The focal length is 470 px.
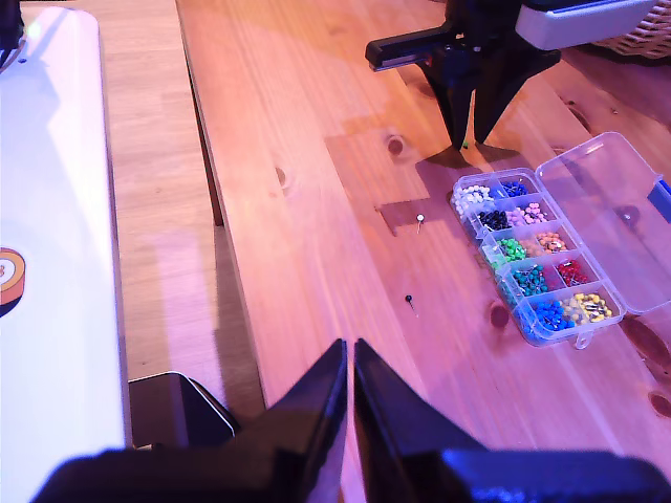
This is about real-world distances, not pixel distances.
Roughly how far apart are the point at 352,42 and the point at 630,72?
0.282m

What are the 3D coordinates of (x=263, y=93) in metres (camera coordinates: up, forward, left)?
(0.133, 0.395, 0.066)

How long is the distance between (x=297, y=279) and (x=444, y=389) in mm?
108

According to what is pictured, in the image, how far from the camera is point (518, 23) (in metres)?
0.261

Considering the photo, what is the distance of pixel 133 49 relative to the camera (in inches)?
62.11

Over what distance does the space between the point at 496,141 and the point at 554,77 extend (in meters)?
0.127

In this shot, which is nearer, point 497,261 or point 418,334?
point 418,334

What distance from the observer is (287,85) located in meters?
0.405

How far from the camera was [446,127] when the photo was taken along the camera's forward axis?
0.397m

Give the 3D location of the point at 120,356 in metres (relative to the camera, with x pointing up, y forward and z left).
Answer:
(-0.054, 0.249, 0.116)

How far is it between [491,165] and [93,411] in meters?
0.316

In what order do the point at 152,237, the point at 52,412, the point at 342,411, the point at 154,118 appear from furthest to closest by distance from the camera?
the point at 154,118
the point at 152,237
the point at 52,412
the point at 342,411

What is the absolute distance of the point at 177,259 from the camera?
1.140m

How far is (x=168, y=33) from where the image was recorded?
1655 millimetres

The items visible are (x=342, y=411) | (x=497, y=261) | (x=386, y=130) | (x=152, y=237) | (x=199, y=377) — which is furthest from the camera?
(x=152, y=237)

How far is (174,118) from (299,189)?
122.9cm

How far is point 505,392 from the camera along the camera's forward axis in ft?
0.881

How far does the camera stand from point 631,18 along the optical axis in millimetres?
236

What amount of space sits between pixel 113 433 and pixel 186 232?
1.018 m

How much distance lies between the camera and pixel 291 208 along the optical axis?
0.327 m

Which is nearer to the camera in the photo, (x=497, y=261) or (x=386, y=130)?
(x=497, y=261)

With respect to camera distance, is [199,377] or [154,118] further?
[154,118]

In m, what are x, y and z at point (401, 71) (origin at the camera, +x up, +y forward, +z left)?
(0.167, 0.436, -0.053)
